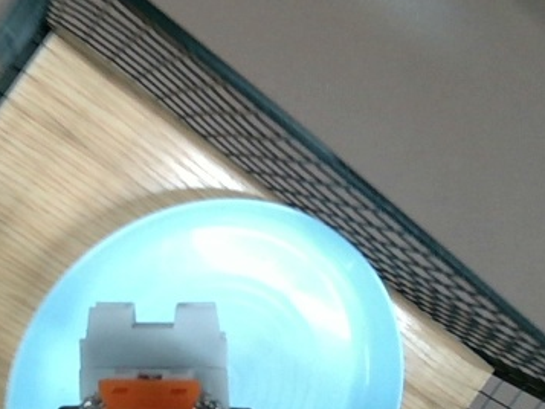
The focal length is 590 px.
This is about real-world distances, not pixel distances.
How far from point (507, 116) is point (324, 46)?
17.7 centimetres

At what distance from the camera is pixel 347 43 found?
458 mm

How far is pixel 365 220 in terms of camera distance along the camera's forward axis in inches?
8.56

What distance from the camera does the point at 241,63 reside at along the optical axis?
1.406 ft

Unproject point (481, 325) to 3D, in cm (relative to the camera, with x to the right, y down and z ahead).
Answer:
(8.8, 5.2, 26.4)

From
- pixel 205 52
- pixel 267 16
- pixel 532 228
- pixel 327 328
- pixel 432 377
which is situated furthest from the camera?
pixel 532 228

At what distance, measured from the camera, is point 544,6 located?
523 mm

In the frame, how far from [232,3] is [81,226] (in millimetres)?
236

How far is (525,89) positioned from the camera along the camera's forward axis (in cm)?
52.7

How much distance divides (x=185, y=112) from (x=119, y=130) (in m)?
0.032

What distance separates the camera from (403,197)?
0.497 meters

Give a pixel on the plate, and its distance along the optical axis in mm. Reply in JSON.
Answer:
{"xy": [309, 339], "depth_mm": 285}

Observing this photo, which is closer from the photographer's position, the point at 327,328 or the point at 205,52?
the point at 205,52

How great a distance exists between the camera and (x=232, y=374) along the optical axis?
0.896 ft

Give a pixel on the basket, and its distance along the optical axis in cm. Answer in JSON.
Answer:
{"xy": [202, 64], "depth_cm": 16.8}

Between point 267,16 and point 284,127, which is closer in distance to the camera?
point 284,127

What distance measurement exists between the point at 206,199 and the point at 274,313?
0.062 meters

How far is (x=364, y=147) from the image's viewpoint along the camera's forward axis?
476mm

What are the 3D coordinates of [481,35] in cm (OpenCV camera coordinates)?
(16.3, -13.3, 50.3)
